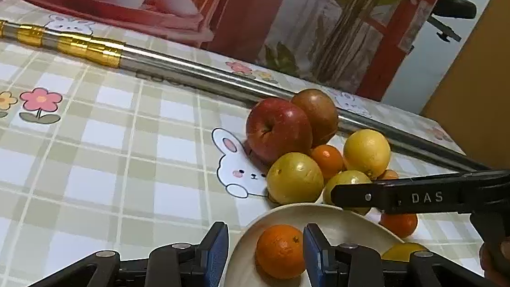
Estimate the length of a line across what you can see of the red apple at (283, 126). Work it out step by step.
Actual size ≈ 5.9 cm
Edges: (247, 137), (308, 119)
Size in the image = √((308 - 247)² + (137 - 119)²) = 64 px
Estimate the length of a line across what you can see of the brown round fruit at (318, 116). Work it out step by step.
Actual size ≈ 5.8 cm
Edges: (306, 89), (329, 139)
Size in the image = √((329 - 306)² + (139 - 89)²) = 55 px
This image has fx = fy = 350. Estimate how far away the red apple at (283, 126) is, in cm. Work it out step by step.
Depth = focal length · actual size / size in the image = 350 · 5.9 / 64 = 32.3 cm
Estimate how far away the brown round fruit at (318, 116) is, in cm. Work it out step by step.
Depth = focal length · actual size / size in the image = 350 · 5.8 / 55 = 36.9 cm
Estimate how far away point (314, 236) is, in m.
0.131
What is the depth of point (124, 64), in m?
0.358
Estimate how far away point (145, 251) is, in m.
0.205
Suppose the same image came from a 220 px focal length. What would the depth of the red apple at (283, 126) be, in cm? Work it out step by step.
Depth = focal length · actual size / size in the image = 220 · 5.9 / 64 = 20.3 cm
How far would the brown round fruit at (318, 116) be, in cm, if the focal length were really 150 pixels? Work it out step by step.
Depth = focal length · actual size / size in the image = 150 · 5.8 / 55 = 15.8 cm
